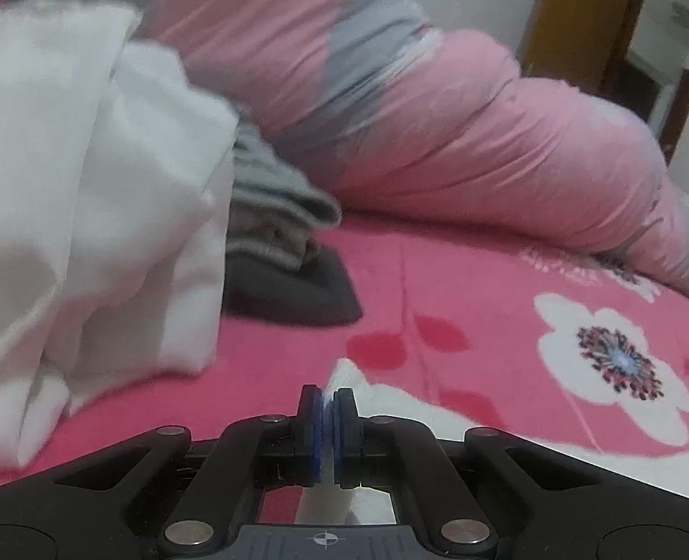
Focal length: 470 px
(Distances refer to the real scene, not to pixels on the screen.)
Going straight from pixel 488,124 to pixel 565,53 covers 2116mm.
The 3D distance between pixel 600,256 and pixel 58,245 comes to 817mm.
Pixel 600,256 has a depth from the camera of 739mm.
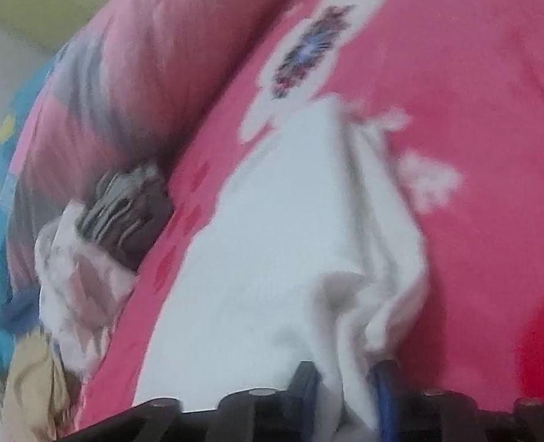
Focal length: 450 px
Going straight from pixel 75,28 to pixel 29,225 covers 1762mm.
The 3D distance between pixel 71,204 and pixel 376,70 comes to 605mm.
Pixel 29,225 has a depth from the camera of 780mm.
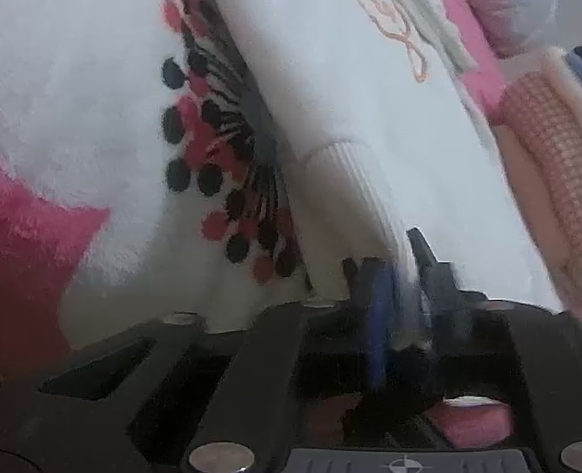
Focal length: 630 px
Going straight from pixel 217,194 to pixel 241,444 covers 135mm.
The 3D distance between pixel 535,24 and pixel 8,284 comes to 1289mm.
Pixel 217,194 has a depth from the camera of 198mm.
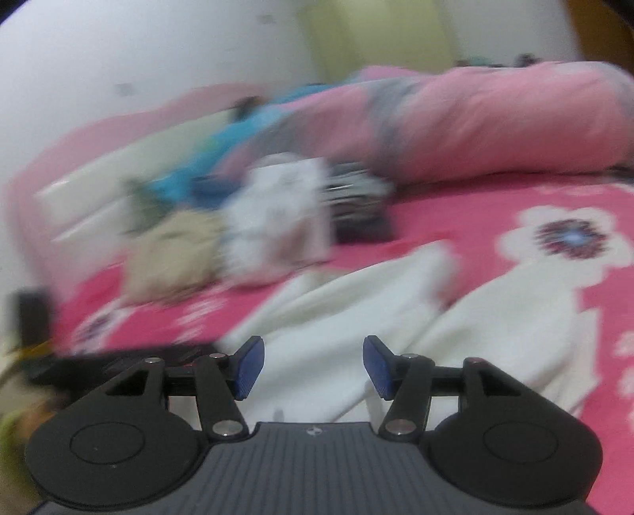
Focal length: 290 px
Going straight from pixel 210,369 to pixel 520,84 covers 694mm.
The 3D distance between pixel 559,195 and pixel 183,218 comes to 785mm.
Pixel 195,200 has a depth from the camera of 636mm.
